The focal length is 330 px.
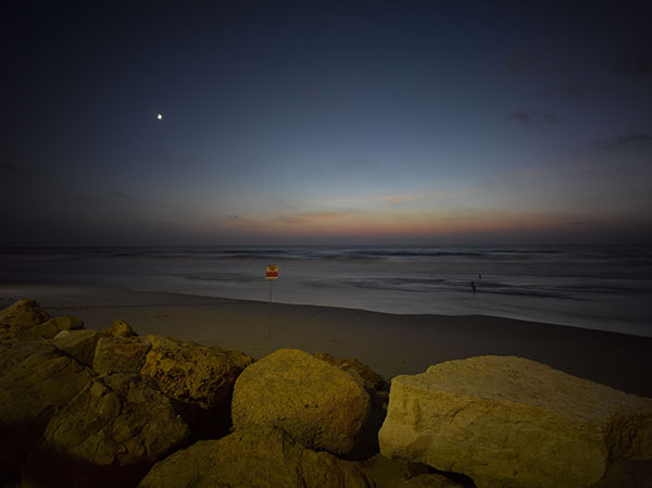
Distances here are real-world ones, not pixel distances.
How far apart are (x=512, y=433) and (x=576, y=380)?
110cm

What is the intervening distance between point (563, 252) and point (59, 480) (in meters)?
88.2

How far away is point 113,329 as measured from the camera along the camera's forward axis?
17.8 ft

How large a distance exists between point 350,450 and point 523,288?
805 inches

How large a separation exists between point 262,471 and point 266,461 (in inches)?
2.9

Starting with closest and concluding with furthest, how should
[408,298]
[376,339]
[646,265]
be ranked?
[376,339], [408,298], [646,265]

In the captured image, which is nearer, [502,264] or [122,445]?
[122,445]

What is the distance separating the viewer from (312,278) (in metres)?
26.6

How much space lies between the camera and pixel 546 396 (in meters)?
2.91

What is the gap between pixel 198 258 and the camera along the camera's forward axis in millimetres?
59500

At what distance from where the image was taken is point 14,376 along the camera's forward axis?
3.26m

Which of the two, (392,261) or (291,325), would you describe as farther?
(392,261)

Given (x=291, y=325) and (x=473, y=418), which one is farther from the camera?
(x=291, y=325)

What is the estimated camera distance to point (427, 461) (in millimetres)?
2992

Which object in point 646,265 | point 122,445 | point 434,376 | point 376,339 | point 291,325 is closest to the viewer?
point 122,445

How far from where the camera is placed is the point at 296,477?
2.33 meters

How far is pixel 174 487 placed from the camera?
7.35 feet

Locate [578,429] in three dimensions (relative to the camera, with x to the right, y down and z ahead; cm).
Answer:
(197, 145, 254)

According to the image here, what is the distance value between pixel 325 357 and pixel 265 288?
14.3 m

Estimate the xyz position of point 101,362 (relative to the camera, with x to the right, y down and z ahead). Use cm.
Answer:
(-275, 145, 400)

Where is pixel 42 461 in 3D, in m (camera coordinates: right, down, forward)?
(-2.09, 1.61, 2.41)

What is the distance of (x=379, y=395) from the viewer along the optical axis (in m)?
4.92

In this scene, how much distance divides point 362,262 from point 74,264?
3847 cm
